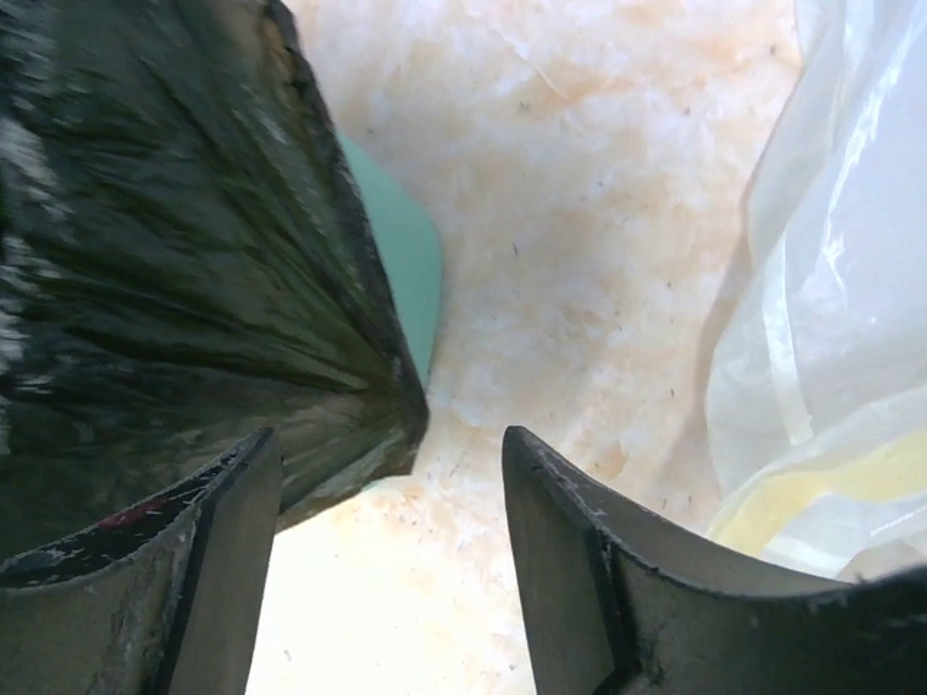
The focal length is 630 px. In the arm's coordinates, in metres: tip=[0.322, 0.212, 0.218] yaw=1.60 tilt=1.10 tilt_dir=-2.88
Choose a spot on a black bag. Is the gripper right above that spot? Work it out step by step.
Black bag: at (93, 290)
Spot straight below the gripper: (556, 452)
Gap right in the image ≈ -0.051 m
Gap up in the image ≈ 0.031 m
Image right, in the arm's axes = (cos(yaw), sin(yaw)) = (cos(1.60), sin(1.60)) = (-0.029, 1.000)
Image up, in the arm's axes = (-sin(yaw), cos(yaw)) = (-1.000, -0.029)
Move = gap right × image right + gap up × image up = -0.051 × (-0.029, 1.000) + 0.031 × (-1.000, -0.029) = (-0.030, -0.052) m
New position = tip + move = (0.322, 0.212) + (-0.030, -0.052) = (0.292, 0.160) m
Distance to move = √((-0.030)² + (-0.052)²) = 0.060 m
Lined up (within 0.02 m)? 0.060 ≥ 0.02, so no
